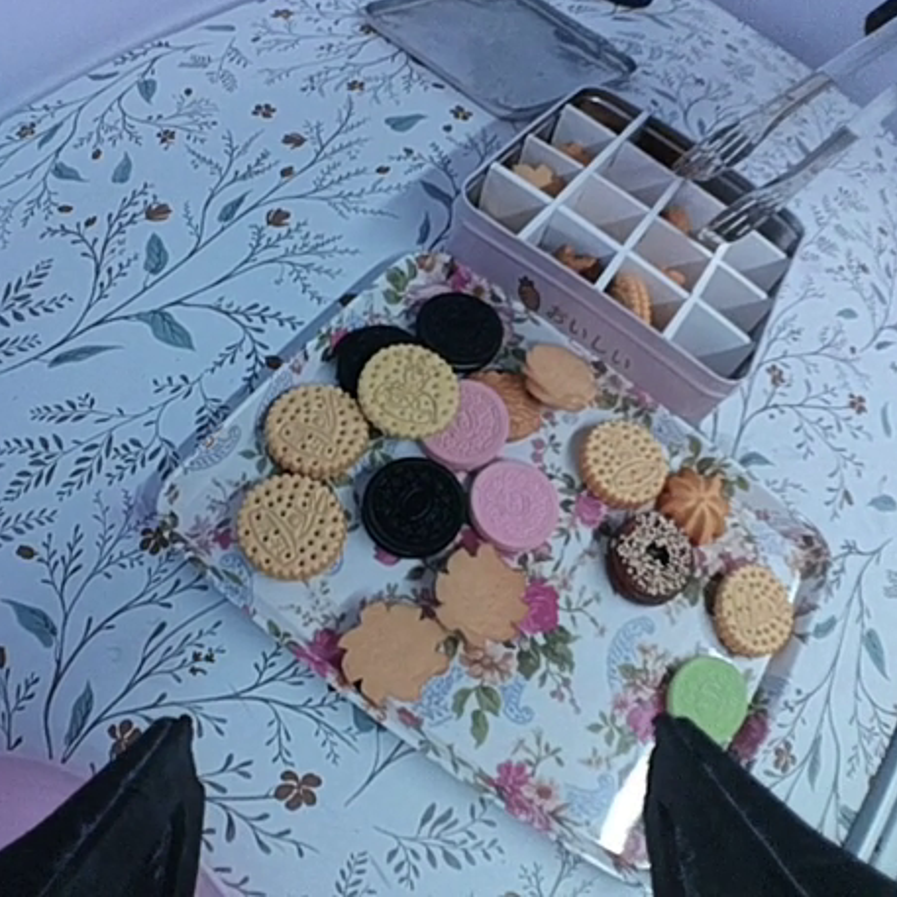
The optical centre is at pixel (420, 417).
Give the position of the tan leaf-shaped cookie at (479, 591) in the camera frame (x forward, y left, z up), in cm. (27.8, -2.5, -7.4)
